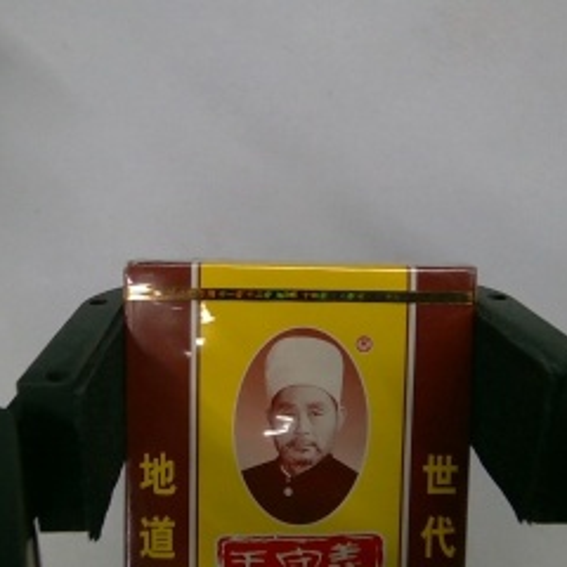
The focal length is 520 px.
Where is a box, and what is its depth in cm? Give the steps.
Position in the image: (296, 362)
Endpoints: (128, 414), (468, 414)
Apparent size = 468 - 128 = 340 px
Actual size ~ 5.6 cm
Depth = focal length * actual size / apparent size = 520 * 5.6 / 340 = 8.6 cm
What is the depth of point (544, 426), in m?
0.068
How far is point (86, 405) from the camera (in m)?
0.067
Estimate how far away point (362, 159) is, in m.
0.172
